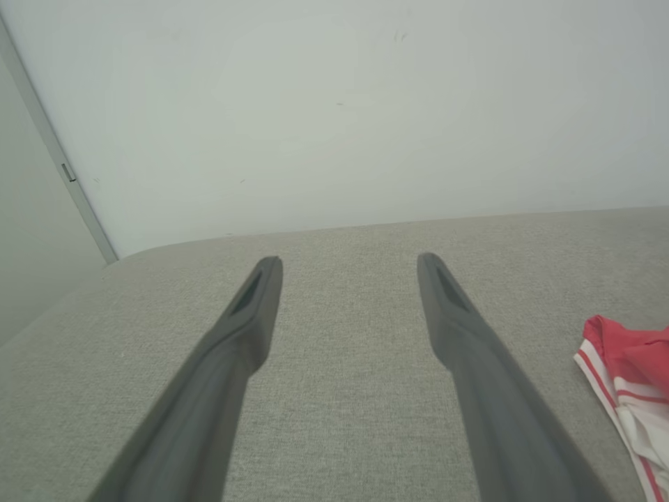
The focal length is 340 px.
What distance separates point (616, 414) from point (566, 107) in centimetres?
52.9

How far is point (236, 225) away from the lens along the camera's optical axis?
29.10 inches

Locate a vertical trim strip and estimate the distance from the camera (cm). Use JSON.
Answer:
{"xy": [47, 133], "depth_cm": 67.6}

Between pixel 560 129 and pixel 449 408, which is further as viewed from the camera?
pixel 560 129

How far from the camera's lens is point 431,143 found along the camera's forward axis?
1.943 feet

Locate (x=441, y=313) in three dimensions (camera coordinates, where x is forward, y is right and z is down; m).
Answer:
(0.082, 0.026, 0.015)

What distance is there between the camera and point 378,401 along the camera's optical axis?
0.768ft

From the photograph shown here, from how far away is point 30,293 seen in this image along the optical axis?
651 mm

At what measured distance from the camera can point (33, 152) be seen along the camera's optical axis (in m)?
0.651

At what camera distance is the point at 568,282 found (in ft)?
0.980

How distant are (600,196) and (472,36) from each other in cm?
38.1

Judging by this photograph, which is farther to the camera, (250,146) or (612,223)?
(250,146)

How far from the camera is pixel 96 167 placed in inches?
28.37

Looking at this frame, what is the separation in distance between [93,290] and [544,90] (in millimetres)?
735

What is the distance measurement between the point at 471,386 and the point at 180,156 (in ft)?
2.381

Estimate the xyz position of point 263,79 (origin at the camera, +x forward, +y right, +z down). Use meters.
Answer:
(0.585, -0.121, -0.296)

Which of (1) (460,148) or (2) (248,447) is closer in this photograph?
(2) (248,447)

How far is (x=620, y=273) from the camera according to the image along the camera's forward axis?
0.296 m
